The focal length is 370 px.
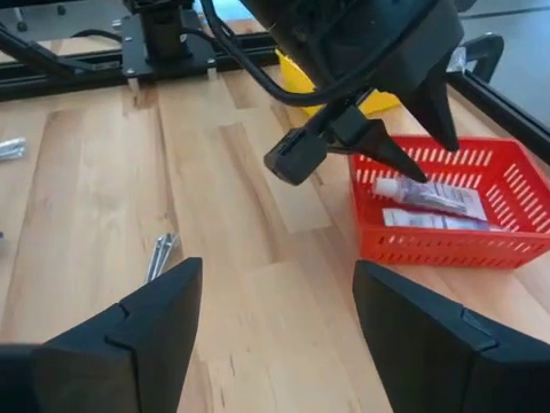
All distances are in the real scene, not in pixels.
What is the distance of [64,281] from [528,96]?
2.57 meters

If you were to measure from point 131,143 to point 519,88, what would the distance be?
2511 mm

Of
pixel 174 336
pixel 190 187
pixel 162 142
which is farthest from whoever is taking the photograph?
pixel 162 142

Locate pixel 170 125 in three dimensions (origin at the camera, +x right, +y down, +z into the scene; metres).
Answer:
(-0.124, -0.095, 0.431)

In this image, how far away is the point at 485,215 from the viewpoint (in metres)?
0.34

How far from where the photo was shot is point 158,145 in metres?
0.41

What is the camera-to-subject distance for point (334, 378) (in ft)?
0.80

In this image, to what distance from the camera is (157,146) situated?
0.40m

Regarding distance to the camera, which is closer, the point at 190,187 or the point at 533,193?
the point at 533,193

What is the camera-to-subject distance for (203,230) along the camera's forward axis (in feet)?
1.07

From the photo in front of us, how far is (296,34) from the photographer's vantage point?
0.739ft

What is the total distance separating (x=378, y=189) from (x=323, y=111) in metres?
0.12

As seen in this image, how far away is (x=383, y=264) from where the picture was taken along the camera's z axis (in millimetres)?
308

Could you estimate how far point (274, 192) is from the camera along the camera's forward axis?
36.2 cm

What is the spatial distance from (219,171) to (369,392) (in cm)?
23.9

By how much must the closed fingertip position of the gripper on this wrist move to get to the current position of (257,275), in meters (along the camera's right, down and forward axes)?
(-0.018, 0.036, 0.185)

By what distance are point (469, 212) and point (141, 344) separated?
1.105 feet

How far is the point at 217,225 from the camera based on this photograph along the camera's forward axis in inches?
12.98

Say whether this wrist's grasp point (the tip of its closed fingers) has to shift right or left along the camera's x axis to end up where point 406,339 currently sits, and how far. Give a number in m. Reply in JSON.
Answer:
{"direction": "right", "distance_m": 0.024}

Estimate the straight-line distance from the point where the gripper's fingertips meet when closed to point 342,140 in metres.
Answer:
0.15

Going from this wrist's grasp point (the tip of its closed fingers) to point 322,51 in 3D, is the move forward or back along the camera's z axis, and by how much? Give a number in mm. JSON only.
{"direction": "forward", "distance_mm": 114}

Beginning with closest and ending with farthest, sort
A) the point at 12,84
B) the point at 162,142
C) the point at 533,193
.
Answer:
the point at 533,193 → the point at 162,142 → the point at 12,84

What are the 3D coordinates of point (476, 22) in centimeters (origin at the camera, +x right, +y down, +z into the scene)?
(153.5, -141.0, 294.1)

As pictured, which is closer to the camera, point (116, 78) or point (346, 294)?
point (346, 294)

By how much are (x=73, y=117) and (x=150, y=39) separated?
14.3 cm

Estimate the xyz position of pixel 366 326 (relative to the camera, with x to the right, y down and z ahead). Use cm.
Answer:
(2.3, 3.1, 9.7)
